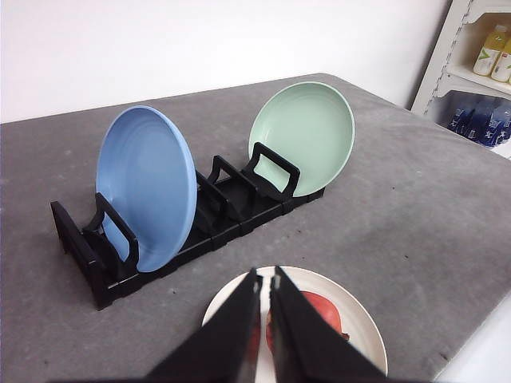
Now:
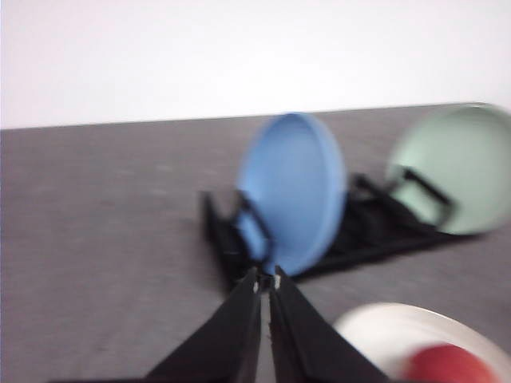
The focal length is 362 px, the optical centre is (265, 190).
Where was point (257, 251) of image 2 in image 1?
[123, 253]
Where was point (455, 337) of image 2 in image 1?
[308, 284]
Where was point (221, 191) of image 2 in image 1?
[76, 196]
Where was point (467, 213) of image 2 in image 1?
[308, 177]
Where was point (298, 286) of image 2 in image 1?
[169, 274]
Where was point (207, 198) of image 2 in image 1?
[54, 210]
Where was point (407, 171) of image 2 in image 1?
[257, 148]
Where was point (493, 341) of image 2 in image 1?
[337, 279]
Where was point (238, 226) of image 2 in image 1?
[98, 230]
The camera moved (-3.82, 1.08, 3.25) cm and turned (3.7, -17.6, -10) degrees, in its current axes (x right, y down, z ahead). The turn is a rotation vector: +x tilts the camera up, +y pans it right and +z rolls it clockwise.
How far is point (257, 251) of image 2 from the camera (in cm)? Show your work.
Same point in image 1: (123, 253)
Lens distortion: small
With the camera's turn undone = (123, 253) rotated by (-3.7, 17.6, 10) degrees = (230, 257)
Disparity in x = 230 - 257 = -27 px
Pixels from centre = 230 - 265 = -35 px
Depth = (focal length * move right - pixels from centre * move ahead) / disparity = (362 * (-3.82) - (-35) * 3.25) / (-27) = (-1382.84 - (-113.75)) / (-27) = -1269.09 / (-27) = 47.0 cm
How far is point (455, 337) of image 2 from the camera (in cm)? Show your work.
Same point in image 1: (308, 284)
Lens distortion: small
With the camera's turn undone = (308, 284) rotated by (-3.7, 17.6, 10) degrees = (409, 336)
Disparity in x = 409 - 455 = -46 px
Pixels from centre = 409 - 265 = 144 px
Depth = (focal length * move right - pixels from centre * move ahead) / disparity = (362 * (-3.82) - 144 * 3.25) / (-46) = (-1382.84 - 468) / (-46) = -1850.84 / (-46) = 40.2 cm
